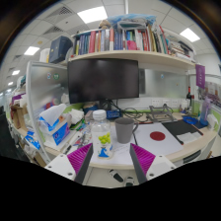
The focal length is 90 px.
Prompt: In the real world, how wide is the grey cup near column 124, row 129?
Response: 0.084 m.

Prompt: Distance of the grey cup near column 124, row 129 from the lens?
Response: 0.344 m.

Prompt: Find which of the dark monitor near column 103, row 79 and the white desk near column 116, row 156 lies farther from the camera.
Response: The dark monitor.

